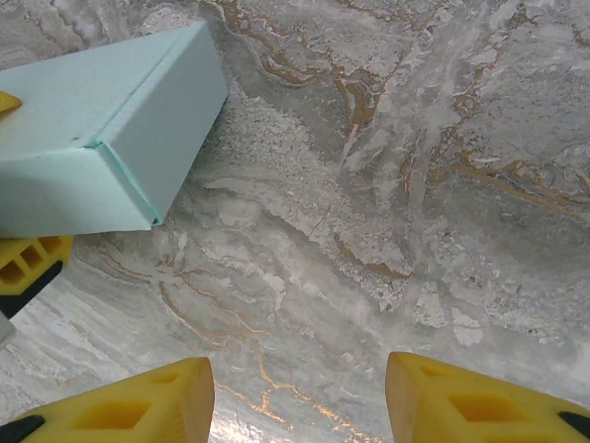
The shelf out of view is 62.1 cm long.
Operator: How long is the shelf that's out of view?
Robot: The shelf is 62.1 cm long.
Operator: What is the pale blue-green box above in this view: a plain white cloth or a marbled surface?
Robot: The pale blue-green box is above a grey marbled surface.
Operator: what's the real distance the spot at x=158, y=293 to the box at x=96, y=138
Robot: Roughly 11.1 cm
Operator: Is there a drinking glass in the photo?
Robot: No, there isn't.
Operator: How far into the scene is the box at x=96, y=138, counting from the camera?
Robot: Roughly 13.4 cm
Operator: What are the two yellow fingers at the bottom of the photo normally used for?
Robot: Gripping and picking up objects.
